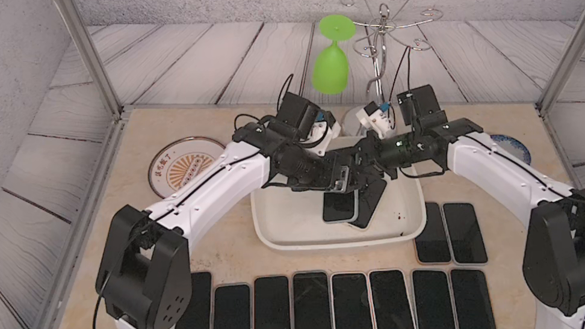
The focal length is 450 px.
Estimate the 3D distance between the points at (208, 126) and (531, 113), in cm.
87.1
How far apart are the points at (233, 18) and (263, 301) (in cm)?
63.5
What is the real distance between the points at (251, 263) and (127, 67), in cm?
61.4
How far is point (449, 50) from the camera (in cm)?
114.5
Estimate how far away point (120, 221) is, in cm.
50.2
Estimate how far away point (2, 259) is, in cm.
81.3
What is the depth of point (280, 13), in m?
1.067
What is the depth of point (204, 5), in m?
1.050
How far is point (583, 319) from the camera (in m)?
0.559
